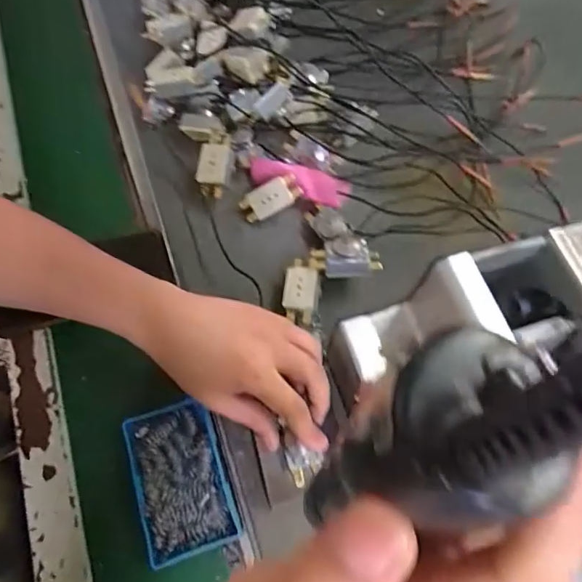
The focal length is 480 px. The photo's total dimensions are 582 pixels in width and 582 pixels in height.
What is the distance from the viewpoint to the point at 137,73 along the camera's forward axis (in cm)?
52.3

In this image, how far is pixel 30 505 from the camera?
39.0cm

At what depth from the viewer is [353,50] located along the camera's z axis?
0.545 meters

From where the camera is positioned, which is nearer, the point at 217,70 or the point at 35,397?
the point at 35,397

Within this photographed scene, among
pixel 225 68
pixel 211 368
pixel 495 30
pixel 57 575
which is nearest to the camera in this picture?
pixel 211 368

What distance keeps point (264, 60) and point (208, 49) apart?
0.066 metres

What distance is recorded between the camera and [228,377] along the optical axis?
13.01 inches

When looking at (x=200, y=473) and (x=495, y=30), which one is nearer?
(x=200, y=473)

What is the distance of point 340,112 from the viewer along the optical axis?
1.576 ft

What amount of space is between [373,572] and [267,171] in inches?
15.68

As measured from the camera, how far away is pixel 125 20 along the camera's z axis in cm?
52.4

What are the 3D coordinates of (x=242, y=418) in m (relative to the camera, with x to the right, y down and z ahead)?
(-0.036, 0.093, 0.351)

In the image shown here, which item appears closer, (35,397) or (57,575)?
(57,575)

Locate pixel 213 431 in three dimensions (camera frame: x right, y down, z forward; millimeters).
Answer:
(-64, 115, 393)

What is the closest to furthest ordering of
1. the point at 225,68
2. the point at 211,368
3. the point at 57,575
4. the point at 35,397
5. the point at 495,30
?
the point at 211,368
the point at 57,575
the point at 35,397
the point at 225,68
the point at 495,30

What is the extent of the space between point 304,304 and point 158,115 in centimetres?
25.2

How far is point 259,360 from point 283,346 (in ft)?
0.075

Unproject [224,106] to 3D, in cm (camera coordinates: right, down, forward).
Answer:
(-6.8, -18.7, 48.7)

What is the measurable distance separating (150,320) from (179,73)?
277 millimetres

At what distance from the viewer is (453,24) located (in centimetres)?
58.9

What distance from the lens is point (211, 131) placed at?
0.473 meters

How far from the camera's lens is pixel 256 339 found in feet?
1.093

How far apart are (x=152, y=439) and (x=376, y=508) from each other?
1.080ft
